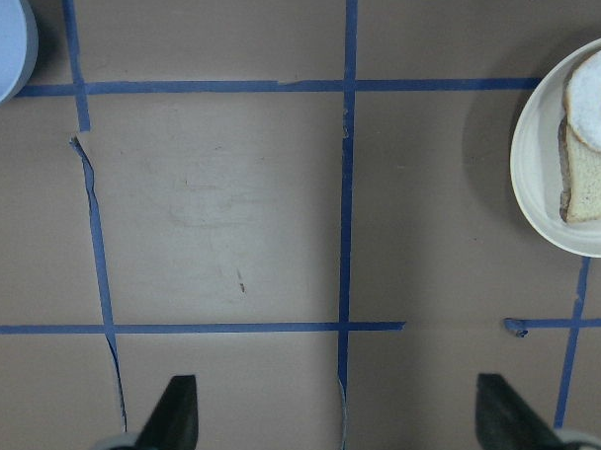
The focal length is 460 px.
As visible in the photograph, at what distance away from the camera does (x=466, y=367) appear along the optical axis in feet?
1.595

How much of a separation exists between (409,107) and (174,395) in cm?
34.8

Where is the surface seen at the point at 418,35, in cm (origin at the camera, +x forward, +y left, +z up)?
(39.5, -10.2, 16.4)

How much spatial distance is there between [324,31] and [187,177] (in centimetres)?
17.9

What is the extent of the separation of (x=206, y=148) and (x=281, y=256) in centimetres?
12.5

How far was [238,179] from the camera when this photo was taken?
42.7 cm

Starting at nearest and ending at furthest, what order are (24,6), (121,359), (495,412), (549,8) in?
(495,412) < (24,6) < (549,8) < (121,359)

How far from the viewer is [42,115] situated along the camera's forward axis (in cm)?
40.9

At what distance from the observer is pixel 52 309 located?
0.461m

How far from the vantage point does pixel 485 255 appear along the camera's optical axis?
1.482 feet

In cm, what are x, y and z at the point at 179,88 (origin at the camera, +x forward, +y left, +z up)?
(40.4, 10.7, 12.1)

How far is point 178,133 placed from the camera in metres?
0.415

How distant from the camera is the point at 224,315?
465mm

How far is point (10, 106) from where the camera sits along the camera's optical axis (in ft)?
1.331

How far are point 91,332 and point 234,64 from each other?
303 millimetres

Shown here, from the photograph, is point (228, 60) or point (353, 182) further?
point (353, 182)

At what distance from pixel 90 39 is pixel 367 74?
0.242 meters

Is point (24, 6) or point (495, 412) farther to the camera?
point (24, 6)

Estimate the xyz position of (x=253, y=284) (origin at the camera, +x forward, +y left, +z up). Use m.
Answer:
(0.457, 0.047, -0.060)

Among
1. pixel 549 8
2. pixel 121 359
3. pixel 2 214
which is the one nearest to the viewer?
pixel 549 8

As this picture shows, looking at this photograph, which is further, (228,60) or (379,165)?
(379,165)

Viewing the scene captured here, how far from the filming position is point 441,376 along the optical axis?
48.9cm

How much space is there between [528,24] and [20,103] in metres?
0.451
